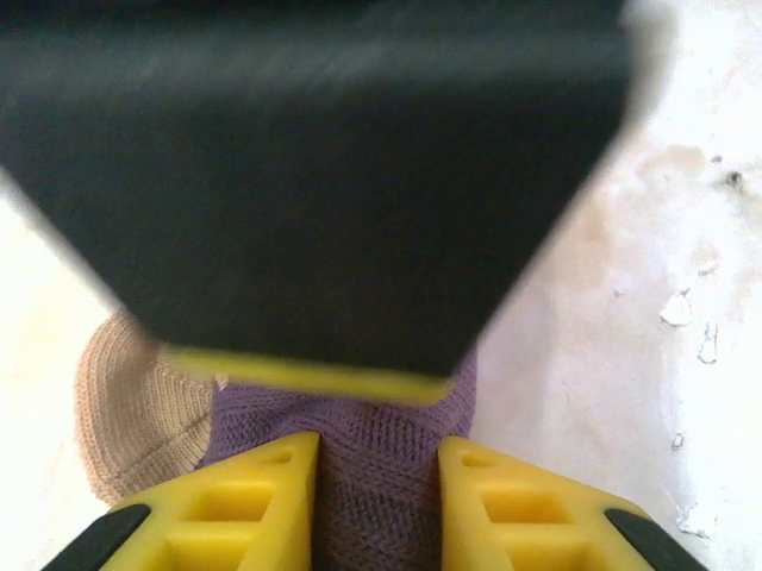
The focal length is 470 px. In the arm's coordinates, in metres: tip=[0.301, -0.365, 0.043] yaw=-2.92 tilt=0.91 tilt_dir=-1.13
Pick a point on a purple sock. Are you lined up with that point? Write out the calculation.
Purple sock: pixel (376, 499)
Going straight down, the gripper lands at: (377, 460)
Gap right in the image ≈ 0.003 m
Gap up in the image ≈ -0.007 m
Image right, in the arm's axes = (cos(yaw), sin(yaw)) = (cos(-2.92), sin(-2.92)) = (-0.976, -0.220)
Image up, in the arm's axes = (-sin(yaw), cos(yaw)) = (0.220, -0.976)
Move = gap right × image right + gap up × image up = 0.003 × (-0.976, -0.220) + (-0.007) × (0.220, -0.976) = (-0.004, 0.006) m
Goal = tip + move = (0.301, -0.365) + (-0.004, 0.006) = (0.297, -0.359) m
Length of the move = √((-0.004)² + 0.006²) = 0.007 m
Lined up (within 0.02 m)? 0.007 < 0.02, so yes
